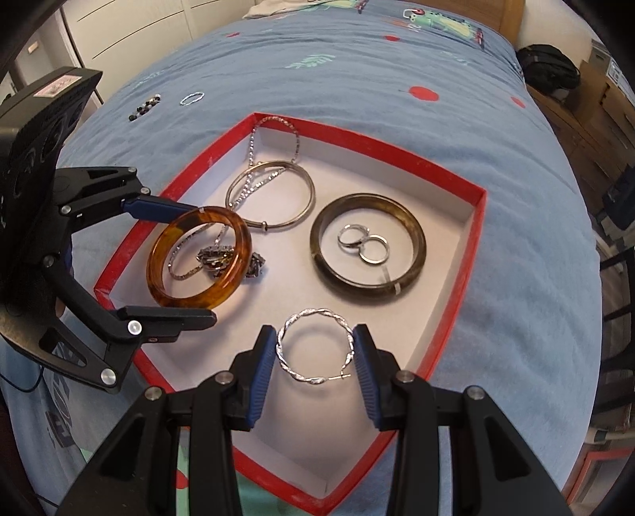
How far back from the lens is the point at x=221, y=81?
roughly 0.292 m
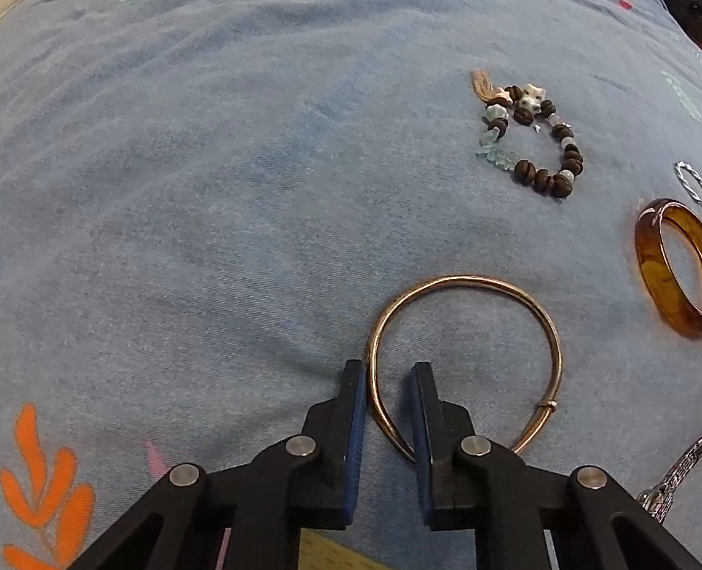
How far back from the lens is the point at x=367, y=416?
roughly 0.109 m
